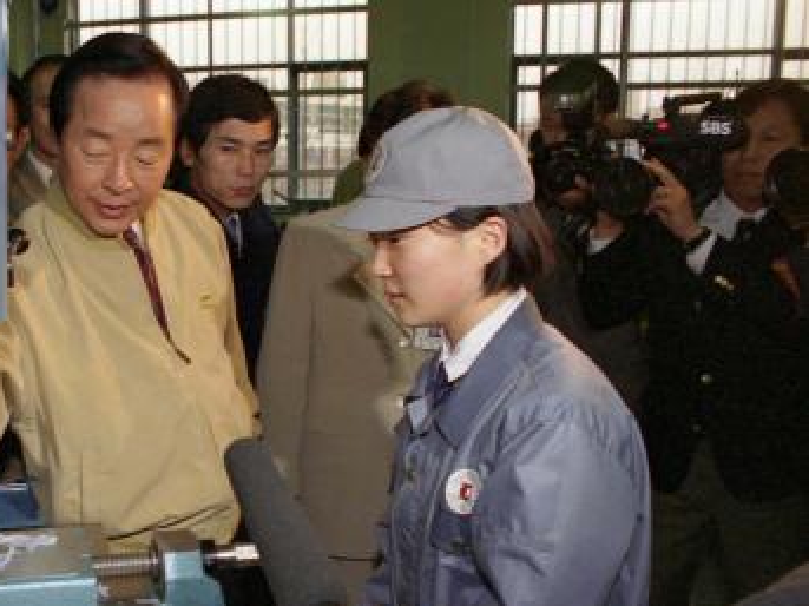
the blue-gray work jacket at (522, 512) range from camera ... 199.4 cm
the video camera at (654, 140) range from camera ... 325.0 cm
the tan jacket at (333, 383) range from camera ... 295.5 cm
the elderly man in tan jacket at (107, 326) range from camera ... 251.1 cm
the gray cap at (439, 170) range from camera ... 214.8 cm
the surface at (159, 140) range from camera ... 253.1 cm
